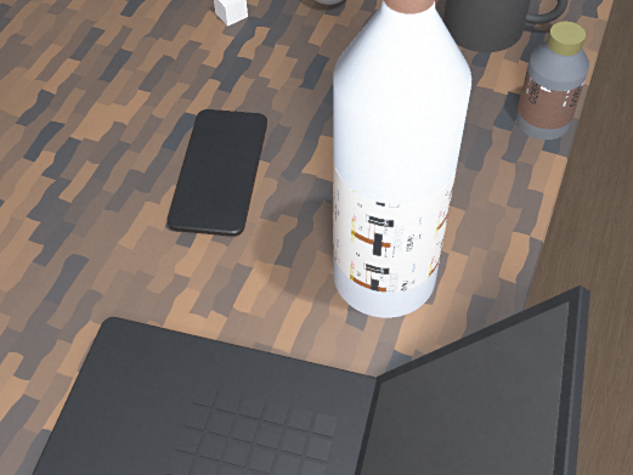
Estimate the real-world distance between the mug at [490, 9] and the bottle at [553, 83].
12.9 cm
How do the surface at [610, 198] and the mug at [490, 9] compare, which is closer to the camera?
The mug at [490, 9]
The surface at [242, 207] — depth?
76.4 cm
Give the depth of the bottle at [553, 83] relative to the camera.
75.5 cm
